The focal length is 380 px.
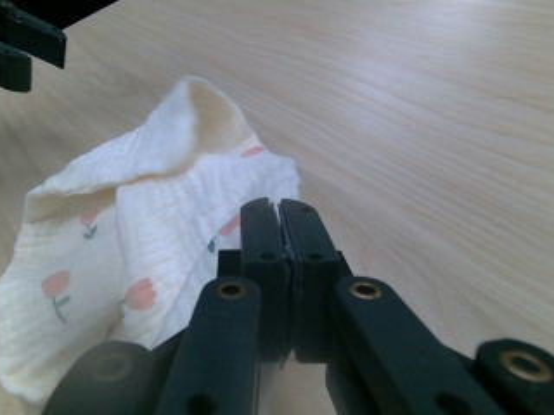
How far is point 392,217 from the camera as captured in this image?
211 mm

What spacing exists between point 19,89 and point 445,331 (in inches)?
9.96

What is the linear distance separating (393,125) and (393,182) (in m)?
0.052

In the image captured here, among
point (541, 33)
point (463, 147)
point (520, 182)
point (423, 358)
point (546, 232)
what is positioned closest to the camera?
point (423, 358)

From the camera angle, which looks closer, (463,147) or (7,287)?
(7,287)

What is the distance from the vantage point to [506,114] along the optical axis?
249 millimetres

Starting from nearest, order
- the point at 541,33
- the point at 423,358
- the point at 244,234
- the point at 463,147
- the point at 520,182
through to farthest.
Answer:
the point at 423,358 → the point at 244,234 → the point at 520,182 → the point at 463,147 → the point at 541,33

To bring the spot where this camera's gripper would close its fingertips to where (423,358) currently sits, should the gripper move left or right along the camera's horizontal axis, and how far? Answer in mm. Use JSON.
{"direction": "right", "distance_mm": 22}

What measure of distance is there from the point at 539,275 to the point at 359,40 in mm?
237

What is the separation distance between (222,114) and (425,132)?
0.130 meters

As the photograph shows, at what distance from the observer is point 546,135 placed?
234 millimetres

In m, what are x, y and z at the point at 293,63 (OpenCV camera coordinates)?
(0.013, -0.124, 0.325)

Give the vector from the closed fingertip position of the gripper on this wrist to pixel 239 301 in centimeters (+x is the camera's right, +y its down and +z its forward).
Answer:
(-0.5, 1.0, -4.6)

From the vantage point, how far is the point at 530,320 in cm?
16.8

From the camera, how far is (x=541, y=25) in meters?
0.306

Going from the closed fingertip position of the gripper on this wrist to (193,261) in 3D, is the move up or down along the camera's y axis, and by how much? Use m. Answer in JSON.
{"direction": "down", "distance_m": 0.019}

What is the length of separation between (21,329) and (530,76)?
13.38 inches

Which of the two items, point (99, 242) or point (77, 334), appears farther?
point (99, 242)

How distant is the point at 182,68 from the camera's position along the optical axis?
350mm

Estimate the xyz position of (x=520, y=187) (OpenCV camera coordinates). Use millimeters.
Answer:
(129, -11, 212)

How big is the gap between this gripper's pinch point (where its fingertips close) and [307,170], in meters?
0.134

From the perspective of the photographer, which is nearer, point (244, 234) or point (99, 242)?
point (244, 234)

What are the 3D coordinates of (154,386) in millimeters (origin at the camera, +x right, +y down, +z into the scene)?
(-17, 25, 52)

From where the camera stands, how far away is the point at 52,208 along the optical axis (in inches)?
8.57

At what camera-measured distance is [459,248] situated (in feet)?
0.636

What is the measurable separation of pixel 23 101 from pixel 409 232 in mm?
389

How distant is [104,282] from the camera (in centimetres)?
17.9
